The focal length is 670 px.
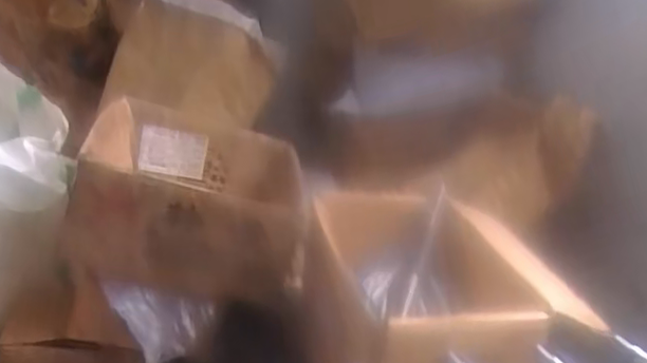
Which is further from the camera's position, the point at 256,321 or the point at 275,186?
the point at 275,186

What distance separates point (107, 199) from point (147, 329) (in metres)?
0.185

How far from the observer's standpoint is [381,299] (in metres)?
0.835

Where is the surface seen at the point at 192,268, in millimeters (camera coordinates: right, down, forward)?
(-152, 101, 785)

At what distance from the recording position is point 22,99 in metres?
0.931

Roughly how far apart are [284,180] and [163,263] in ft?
0.898

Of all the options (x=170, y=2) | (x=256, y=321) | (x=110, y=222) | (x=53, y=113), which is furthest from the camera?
(x=170, y=2)

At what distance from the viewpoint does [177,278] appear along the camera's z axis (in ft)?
2.568

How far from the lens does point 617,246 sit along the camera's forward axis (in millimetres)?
985

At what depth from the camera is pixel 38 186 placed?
0.794 m

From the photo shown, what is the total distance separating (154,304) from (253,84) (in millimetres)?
611

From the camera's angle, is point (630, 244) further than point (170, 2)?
No

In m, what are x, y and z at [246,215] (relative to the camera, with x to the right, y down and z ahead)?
(-0.088, 0.040, 0.778)

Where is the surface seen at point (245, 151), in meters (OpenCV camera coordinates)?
(-0.113, -0.044, 0.978)

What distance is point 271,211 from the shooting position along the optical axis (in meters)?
0.779

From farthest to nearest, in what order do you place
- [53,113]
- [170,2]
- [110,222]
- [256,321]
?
[170,2], [53,113], [256,321], [110,222]

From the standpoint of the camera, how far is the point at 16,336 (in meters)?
0.853

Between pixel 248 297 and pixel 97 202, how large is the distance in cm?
21.6

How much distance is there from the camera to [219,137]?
3.150 ft

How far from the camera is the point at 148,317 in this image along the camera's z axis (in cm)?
81.1

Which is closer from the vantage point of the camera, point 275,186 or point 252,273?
point 252,273

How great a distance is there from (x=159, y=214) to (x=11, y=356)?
30.1 cm

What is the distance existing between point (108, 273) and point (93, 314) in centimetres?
10.9
